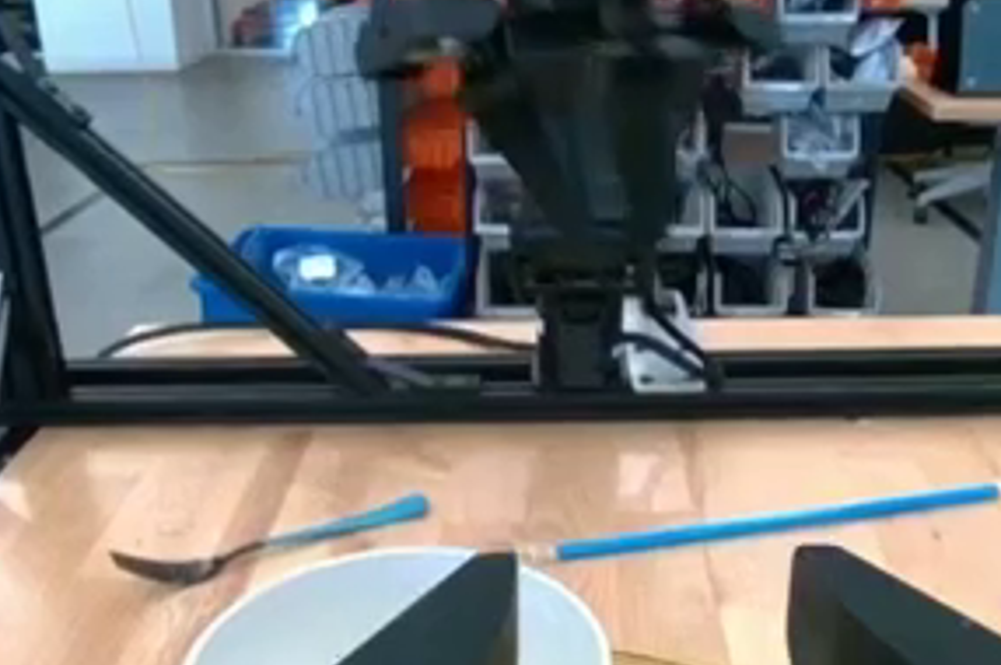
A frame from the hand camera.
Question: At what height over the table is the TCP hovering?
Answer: Around 26.7cm.

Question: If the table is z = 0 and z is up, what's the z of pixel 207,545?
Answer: Around 0.0cm.

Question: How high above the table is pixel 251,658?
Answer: Around 5.5cm.

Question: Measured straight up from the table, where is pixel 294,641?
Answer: Around 5.1cm.

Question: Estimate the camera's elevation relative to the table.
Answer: Around 33.2cm.

